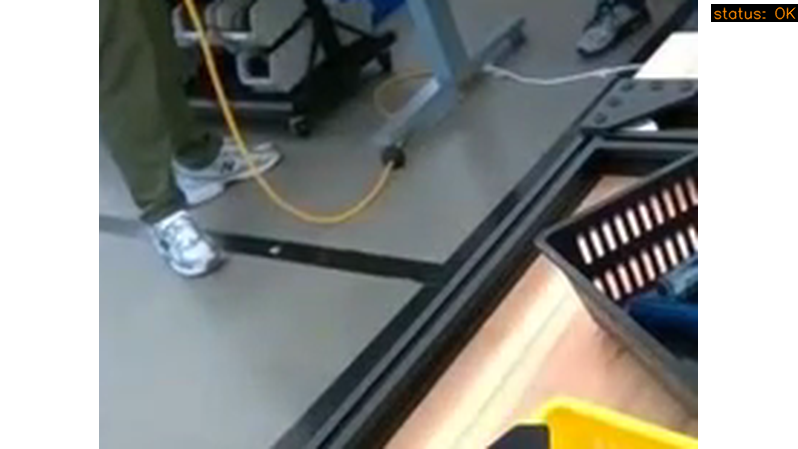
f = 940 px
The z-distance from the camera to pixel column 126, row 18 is 2.20 meters.
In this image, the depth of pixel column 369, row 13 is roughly 3.19 meters.
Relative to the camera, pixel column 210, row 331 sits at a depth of 2.24 meters.
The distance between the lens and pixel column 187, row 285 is 2.47 meters.
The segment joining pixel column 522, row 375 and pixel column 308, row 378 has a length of 1.56 meters.
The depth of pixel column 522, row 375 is 0.43 meters.
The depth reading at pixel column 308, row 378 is 1.96 meters.
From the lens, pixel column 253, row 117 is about 3.07 meters away.
